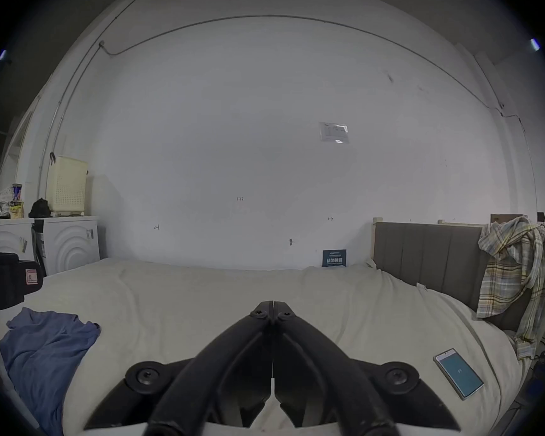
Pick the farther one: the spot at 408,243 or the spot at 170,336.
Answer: The spot at 408,243 is the farther one.
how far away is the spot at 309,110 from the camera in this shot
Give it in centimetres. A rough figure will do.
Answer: Close to 119cm.
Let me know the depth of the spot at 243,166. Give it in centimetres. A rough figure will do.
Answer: I'd estimate 118cm.
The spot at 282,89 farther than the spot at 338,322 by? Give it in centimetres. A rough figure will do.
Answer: 72cm farther.
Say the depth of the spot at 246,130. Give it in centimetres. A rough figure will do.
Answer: About 118cm.
